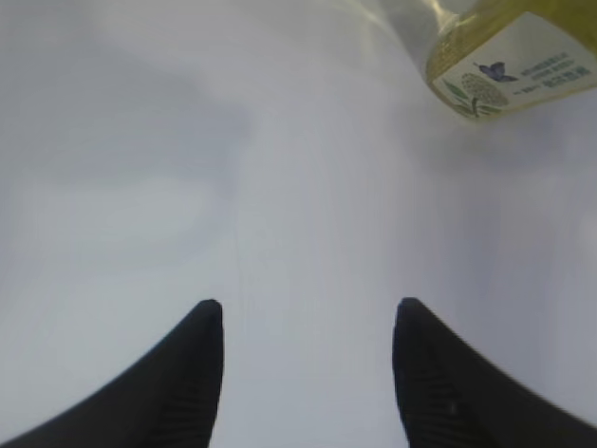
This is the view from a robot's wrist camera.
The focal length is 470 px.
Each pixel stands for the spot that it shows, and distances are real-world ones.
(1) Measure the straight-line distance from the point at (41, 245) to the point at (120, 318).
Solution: 6.3 cm
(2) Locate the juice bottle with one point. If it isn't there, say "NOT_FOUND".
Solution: (513, 64)
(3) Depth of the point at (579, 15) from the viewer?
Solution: 16.4 cm
